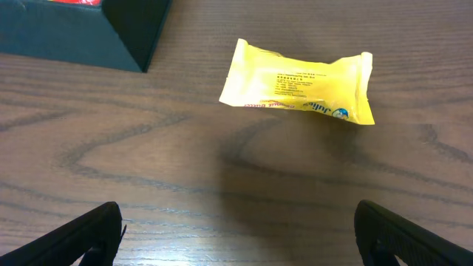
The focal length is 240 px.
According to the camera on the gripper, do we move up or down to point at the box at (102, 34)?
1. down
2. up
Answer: 2.
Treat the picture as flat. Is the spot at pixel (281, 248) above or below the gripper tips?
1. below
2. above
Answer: 1.
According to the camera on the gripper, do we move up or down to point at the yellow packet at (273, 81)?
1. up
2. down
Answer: 1.
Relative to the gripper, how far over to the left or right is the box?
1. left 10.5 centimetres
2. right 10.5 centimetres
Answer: 1.
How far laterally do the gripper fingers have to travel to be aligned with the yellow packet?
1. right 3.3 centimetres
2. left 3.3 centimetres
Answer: 1.
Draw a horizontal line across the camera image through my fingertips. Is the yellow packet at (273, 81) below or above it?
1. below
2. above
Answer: 2.
